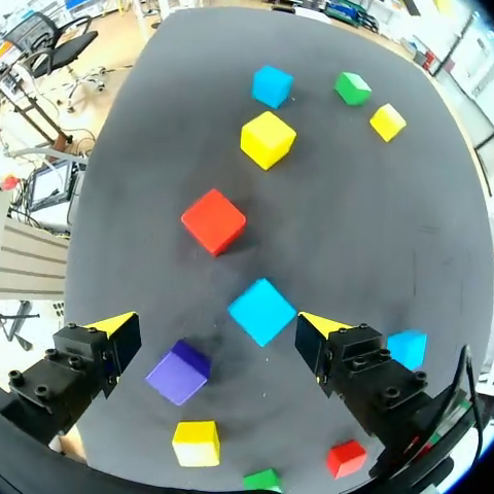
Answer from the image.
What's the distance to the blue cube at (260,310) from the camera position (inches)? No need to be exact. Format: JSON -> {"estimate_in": 5}
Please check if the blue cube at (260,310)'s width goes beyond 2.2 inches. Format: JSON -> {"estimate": false}
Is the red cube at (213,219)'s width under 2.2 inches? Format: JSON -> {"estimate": true}
